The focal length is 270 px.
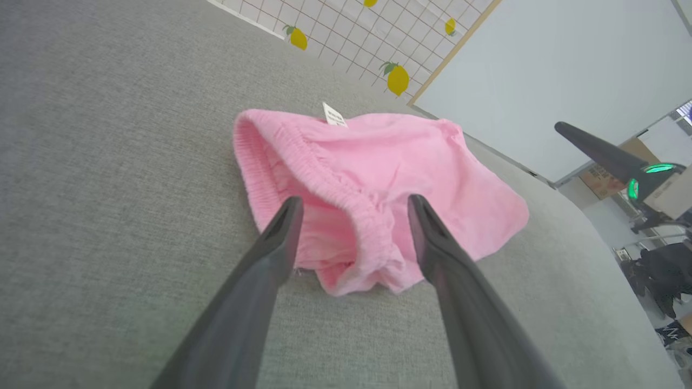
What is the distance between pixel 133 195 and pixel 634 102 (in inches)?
66.70

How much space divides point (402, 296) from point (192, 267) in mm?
131

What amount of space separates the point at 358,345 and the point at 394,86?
0.854 metres

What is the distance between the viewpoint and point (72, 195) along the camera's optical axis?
0.120 m

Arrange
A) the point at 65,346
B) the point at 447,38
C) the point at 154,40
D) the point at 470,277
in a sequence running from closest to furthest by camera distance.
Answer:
the point at 470,277
the point at 65,346
the point at 154,40
the point at 447,38

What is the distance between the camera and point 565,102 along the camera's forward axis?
3.564ft

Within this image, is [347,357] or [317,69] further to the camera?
[317,69]

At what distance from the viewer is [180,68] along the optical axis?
0.198 m

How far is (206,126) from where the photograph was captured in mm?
179

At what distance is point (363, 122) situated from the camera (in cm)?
26.7

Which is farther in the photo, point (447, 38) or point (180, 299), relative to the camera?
point (447, 38)

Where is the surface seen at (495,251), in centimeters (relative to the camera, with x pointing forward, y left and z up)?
(24.3, -14.2, -6.3)

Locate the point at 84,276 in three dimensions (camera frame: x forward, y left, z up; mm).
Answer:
(107, 111, -39)

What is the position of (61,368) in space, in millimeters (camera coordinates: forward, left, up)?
(90, 106, -69)

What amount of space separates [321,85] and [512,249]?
280 mm

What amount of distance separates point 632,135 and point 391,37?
1.334 metres

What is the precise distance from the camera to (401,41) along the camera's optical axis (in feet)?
2.517

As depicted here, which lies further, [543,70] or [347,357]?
[543,70]

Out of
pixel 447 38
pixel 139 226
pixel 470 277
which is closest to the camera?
pixel 470 277

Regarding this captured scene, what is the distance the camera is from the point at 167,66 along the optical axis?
0.193 m

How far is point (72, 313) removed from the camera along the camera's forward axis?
3.92 inches

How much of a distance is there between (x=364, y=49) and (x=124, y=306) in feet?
2.739

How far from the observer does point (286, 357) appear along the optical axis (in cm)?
12.9
